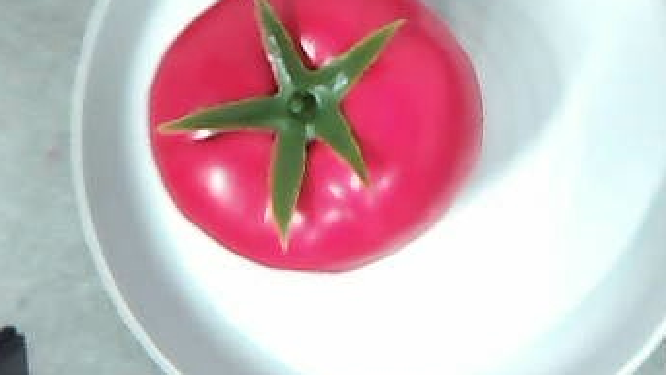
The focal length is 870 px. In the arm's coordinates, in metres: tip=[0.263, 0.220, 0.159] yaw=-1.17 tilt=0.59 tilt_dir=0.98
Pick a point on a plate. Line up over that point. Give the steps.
Plate: pixel (445, 354)
Going straight down, the gripper lands at: (502, 300)
Gap right in the image: about -0.016 m
Gap up in the image: about -0.016 m
Image right, in the arm's axes = (cos(yaw), sin(yaw)) = (cos(-1.17), sin(-1.17)) = (0.390, -0.921)
Image up, in the arm's axes = (-sin(yaw), cos(yaw)) = (0.921, 0.390)
Move = gap right * image right + gap up * image up = -0.016 * (0.390, -0.921) + (-0.016) * (0.921, 0.390) = (-0.021, 0.008) m
New position = tip + move = (0.263, 0.220) + (-0.021, 0.008) = (0.242, 0.228) m
Distance to move = sqrt((-0.021)^2 + 0.008^2) = 0.022 m
Lined up before moving (within 0.02 m)? 0.022 >= 0.02, so no
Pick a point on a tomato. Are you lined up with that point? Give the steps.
Tomato: pixel (317, 105)
Going straight down, the gripper lands at: (502, 300)
Gap right in the image: about -0.029 m
Gap up in the image: about 0.045 m
Image right, in the arm's axes = (cos(yaw), sin(yaw)) = (cos(-1.17), sin(-1.17)) = (0.390, -0.921)
Image up, in the arm's axes = (-sin(yaw), cos(yaw)) = (0.921, 0.390)
Move = gap right * image right + gap up * image up = -0.029 * (0.390, -0.921) + 0.045 * (0.921, 0.390) = (0.030, 0.044) m
New position = tip + move = (0.263, 0.220) + (0.030, 0.044) = (0.293, 0.264) m
Distance to move = sqrt(0.030^2 + 0.044^2) = 0.053 m
Lined up (within 0.02 m)? 0.053 >= 0.02, so no
